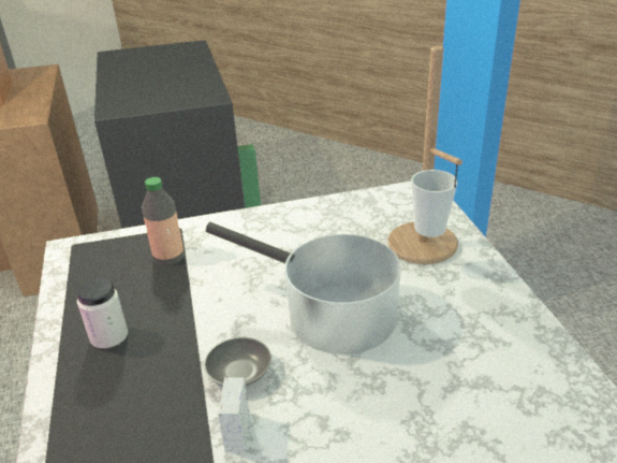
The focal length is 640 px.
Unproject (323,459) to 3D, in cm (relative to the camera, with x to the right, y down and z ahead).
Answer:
(2.1, 32.7, 89.9)

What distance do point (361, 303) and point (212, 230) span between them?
0.320 meters

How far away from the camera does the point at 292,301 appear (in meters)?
1.075

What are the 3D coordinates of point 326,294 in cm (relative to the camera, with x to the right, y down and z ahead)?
(3.5, 12.1, 120.2)

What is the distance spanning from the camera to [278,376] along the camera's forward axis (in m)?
1.038

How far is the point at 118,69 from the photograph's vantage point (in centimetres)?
250.6

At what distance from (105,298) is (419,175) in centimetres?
59.3

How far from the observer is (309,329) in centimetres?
106.8

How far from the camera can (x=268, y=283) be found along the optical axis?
1.247 m

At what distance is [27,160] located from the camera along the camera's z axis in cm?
240.8

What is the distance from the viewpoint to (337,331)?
3.424ft

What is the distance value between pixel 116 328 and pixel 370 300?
1.445ft

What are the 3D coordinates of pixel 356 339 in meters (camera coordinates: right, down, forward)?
(0.081, 0.182, 1.056)

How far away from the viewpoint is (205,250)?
134.9 cm

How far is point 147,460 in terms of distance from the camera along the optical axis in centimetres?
91.2
